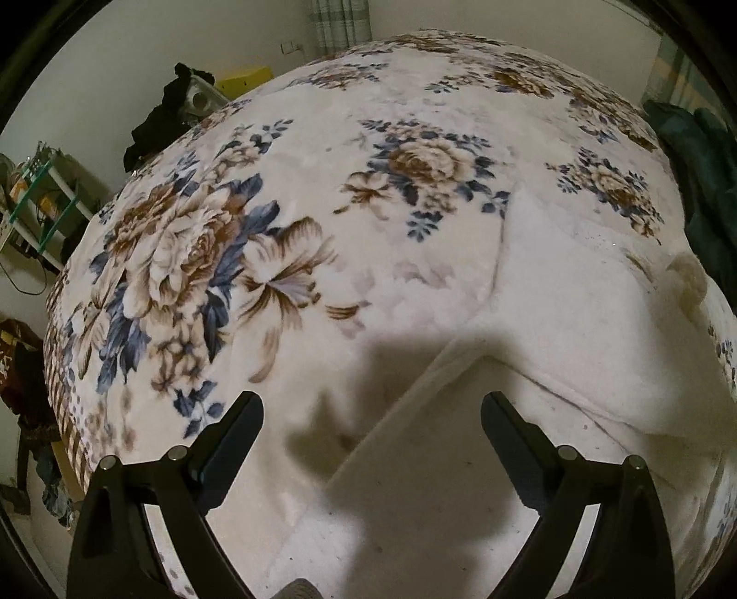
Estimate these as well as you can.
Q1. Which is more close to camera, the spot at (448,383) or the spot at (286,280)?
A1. The spot at (448,383).

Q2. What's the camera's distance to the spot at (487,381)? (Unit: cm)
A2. 18.2 centimeters.

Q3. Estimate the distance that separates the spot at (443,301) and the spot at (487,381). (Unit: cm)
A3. 6.9 centimeters.

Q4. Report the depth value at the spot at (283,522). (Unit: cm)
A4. 14.9 centimeters.

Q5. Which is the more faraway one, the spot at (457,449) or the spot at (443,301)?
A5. The spot at (443,301).

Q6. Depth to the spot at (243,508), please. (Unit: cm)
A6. 15.2 centimeters.

